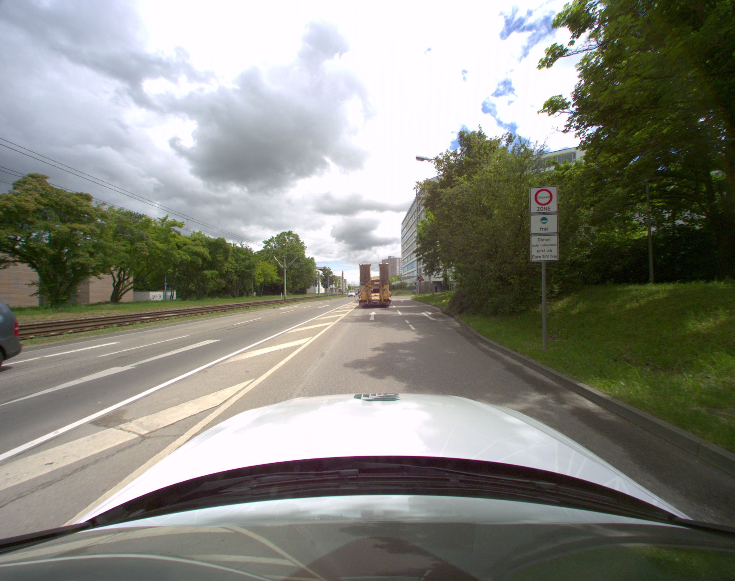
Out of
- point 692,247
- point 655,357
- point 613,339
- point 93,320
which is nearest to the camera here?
point 655,357

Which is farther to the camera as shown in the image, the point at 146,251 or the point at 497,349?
the point at 146,251

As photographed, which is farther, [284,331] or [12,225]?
[12,225]

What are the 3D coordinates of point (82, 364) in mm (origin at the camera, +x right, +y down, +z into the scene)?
(-6340, 1618, 6005)

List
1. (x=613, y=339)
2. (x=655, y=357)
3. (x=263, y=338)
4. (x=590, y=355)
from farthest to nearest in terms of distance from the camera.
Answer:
(x=263, y=338)
(x=613, y=339)
(x=590, y=355)
(x=655, y=357)

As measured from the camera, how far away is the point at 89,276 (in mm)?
19023

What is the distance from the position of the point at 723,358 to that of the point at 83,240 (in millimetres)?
27498

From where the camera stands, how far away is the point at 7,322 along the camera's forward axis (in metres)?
5.61

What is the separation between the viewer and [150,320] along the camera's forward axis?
47.4ft

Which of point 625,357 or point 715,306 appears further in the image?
point 715,306

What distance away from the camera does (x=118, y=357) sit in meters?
6.61

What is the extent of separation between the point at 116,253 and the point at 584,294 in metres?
28.1

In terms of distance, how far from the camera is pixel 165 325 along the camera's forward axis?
1239cm

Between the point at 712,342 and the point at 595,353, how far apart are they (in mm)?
1508

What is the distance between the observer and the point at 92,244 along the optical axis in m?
18.7

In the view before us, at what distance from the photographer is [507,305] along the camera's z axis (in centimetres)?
1055

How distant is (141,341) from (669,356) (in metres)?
13.2

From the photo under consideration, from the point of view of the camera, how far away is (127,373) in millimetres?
5168

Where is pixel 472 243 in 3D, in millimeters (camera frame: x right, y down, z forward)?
(3908, -1753, 10732)

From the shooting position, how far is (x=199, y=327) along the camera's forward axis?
11711 mm

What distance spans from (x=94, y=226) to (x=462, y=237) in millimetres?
22864

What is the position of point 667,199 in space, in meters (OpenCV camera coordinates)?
(17.53, -5.22, 16.33)

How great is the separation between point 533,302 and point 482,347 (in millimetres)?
4557
